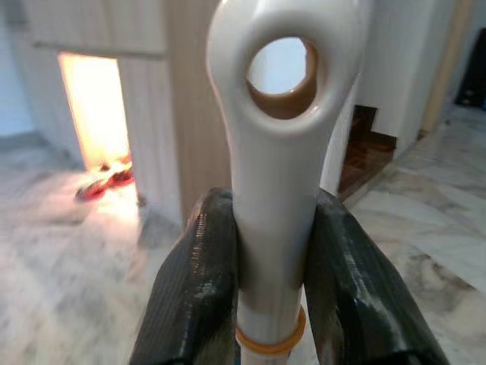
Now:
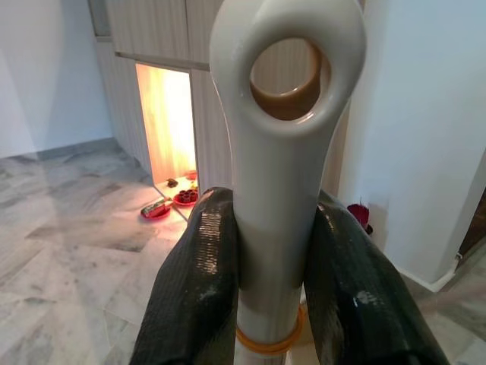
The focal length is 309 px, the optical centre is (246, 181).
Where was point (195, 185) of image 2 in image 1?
[128, 167]
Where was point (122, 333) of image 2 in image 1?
[71, 285]
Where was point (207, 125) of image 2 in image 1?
[134, 105]
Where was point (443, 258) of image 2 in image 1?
hidden
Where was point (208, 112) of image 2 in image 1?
[134, 93]
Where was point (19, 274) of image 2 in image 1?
out of view
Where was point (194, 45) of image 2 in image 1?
[116, 35]
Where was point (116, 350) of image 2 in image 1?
[68, 298]
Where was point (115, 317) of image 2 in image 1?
[62, 275]
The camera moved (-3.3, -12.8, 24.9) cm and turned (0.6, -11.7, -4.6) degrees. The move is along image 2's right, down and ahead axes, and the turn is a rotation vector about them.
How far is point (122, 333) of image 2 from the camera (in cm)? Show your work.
Match in image 1: (71, 285)
Lens distortion: small
Without the rotation = (71, 285) rotated by (-0.6, 11.7, 4.6) degrees = (139, 268)
Shift in y = 268 - 333 = -65 px
Pixels from centre = 268 - 181 = 87 px
Depth = (focal length × move down - pixels from centre × move ahead) / shift = (309 × (-12.8) - 87 × 24.9) / (-65) = (-3955.2 - 2166.3) / (-65) = -6121.5 / (-65) = 94.2 cm
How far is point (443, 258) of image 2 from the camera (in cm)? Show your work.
Match in image 1: hidden, so can't triangulate
Depth ≈ 95.7 cm
